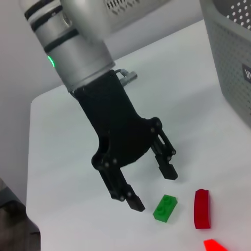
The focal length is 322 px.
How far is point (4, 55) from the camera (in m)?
0.747
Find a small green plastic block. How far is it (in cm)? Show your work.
Pixel: (165, 206)
Edges: (158, 220), (172, 196)
Apparent size = sqrt((172 - 158)^2 + (220 - 196)^2) = 28 px
True size: about 3.4 cm
Distance = focal length * true size / apparent size = 322 * 3.4 / 28 = 39.1 cm
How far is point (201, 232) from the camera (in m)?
0.350
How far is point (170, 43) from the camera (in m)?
0.741
